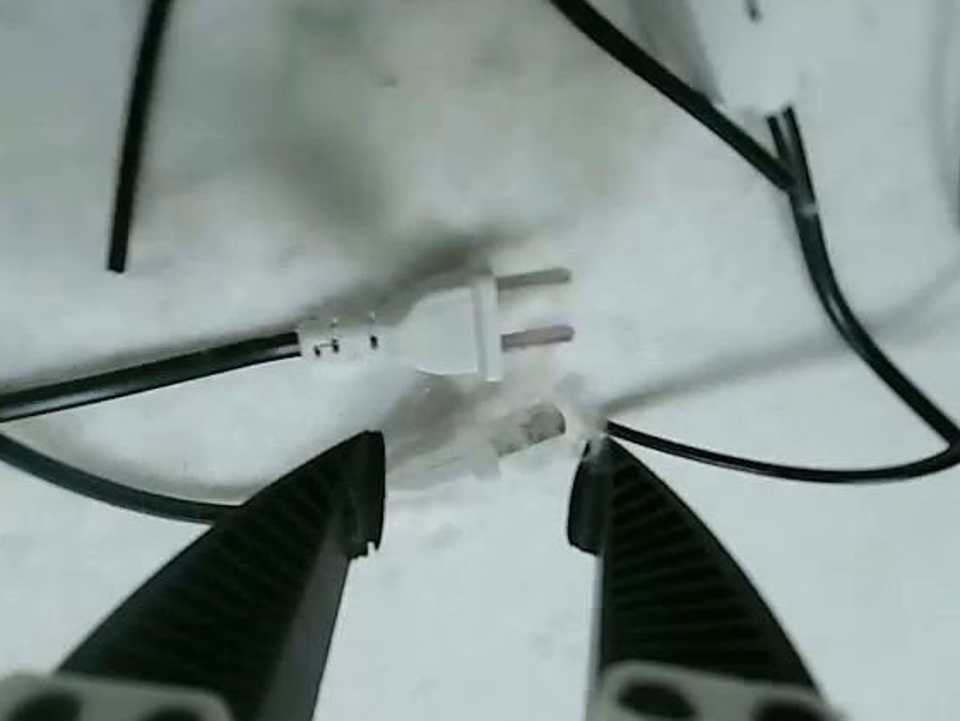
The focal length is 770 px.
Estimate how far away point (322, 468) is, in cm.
12.6
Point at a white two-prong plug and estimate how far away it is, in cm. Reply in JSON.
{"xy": [440, 331], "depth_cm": 15.1}
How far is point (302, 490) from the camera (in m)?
0.120
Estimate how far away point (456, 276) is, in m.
0.152
